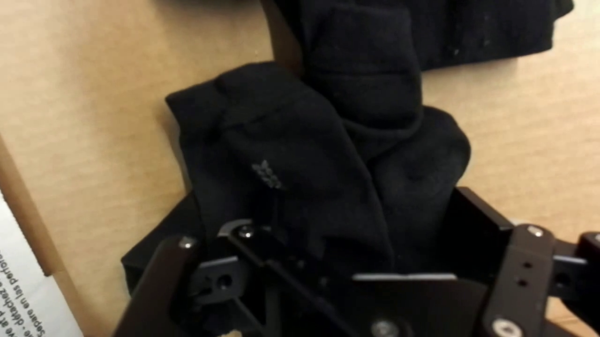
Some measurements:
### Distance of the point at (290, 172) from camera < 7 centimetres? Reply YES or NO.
NO

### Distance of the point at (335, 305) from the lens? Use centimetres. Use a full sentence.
The distance from the camera to the point at (335, 305) is 7.6 centimetres.

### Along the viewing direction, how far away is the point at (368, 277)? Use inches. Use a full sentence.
The z-distance from the camera to the point at (368, 277) is 3.9 inches.

